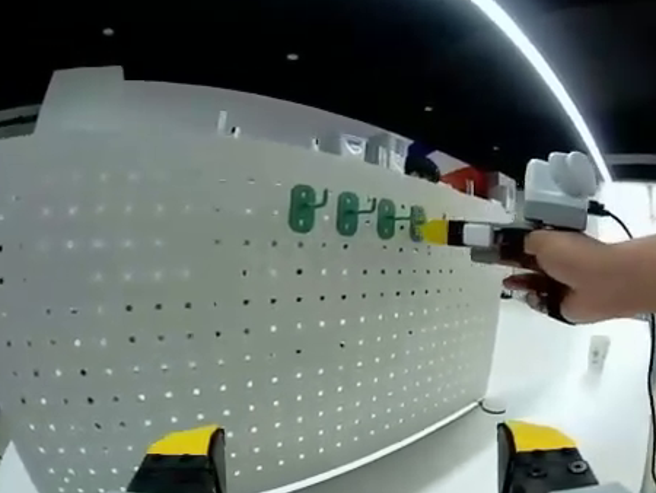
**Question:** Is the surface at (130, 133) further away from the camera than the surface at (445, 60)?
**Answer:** no

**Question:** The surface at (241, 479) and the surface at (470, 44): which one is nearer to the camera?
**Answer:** surface at (241, 479)

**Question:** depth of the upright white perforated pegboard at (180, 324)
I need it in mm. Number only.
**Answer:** 229

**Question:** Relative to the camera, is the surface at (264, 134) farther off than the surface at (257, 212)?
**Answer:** yes

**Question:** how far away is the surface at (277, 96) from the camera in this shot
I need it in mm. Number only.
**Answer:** 2937

